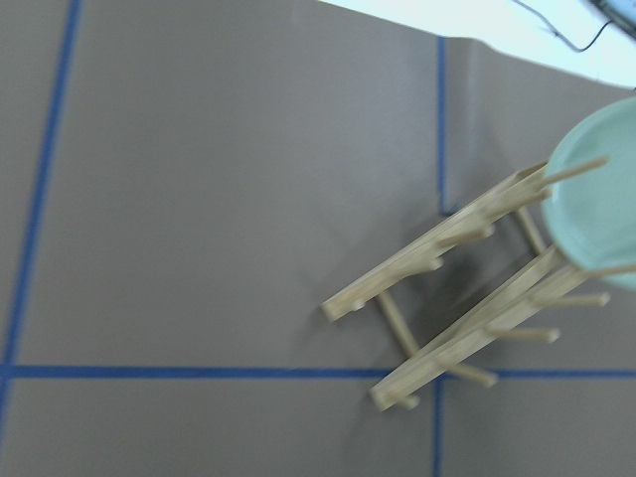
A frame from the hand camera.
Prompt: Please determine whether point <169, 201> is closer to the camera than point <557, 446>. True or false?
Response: True

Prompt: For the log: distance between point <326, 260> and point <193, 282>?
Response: About 14.4 centimetres

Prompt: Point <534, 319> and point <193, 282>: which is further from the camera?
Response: Point <534, 319>

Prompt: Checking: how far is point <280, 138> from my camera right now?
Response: About 51.7 centimetres

